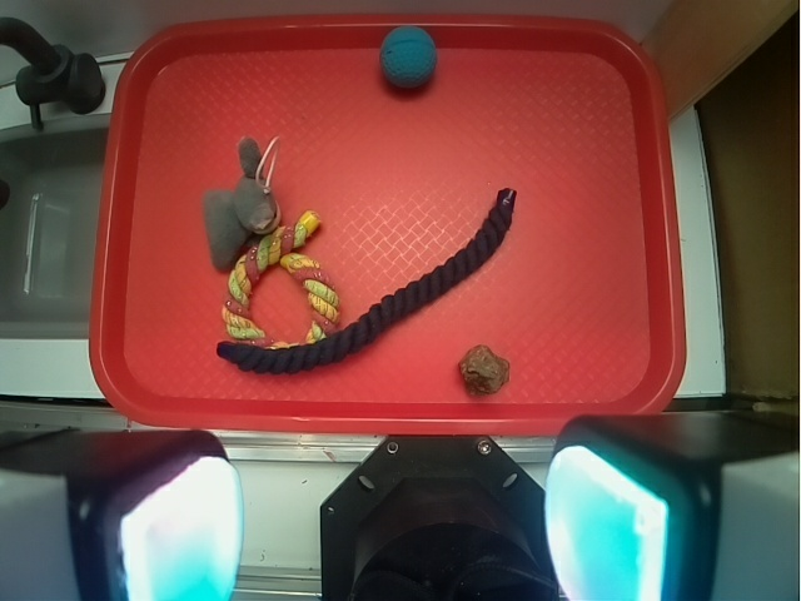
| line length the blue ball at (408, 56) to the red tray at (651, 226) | 22.7 cm |
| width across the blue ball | 4.4 cm |
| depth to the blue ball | 30.6 cm |
